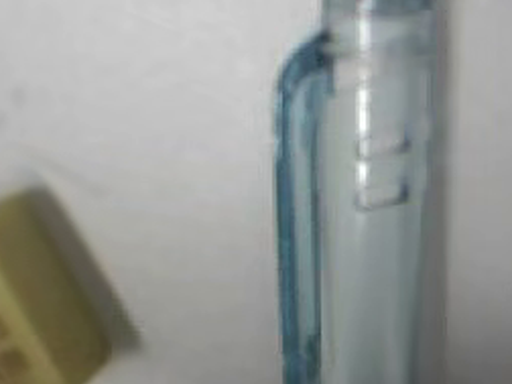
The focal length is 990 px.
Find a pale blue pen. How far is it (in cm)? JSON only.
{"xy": [356, 104], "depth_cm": 9.4}
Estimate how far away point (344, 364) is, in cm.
10.3
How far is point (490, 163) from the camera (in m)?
0.101
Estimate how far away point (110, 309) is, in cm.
11.1
